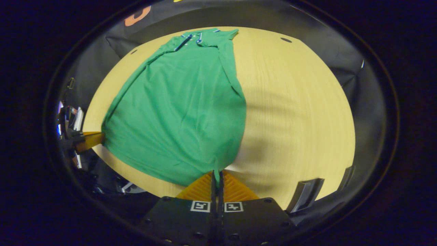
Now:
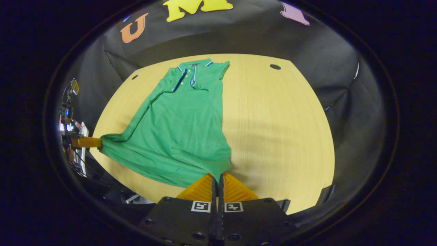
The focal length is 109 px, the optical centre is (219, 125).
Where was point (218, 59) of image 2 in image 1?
[225, 29]
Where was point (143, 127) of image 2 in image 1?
[136, 86]
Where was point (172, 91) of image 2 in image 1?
[174, 50]
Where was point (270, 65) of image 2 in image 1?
[281, 38]
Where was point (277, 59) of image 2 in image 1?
[287, 36]
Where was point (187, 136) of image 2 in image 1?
[189, 86]
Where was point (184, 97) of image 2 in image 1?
[188, 54]
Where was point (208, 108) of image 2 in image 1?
[217, 60]
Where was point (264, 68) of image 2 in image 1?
[275, 39]
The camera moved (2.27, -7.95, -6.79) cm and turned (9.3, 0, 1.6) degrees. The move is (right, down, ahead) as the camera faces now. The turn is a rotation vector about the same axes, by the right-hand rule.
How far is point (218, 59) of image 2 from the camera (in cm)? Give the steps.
In image 1: (225, 29)
Lens distortion: too large to triangulate
Depth by eye ≈ 46.5 cm
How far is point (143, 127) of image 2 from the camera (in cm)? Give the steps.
In image 1: (136, 86)
Lens distortion: too large to triangulate
Depth by eye ≈ 28.7 cm
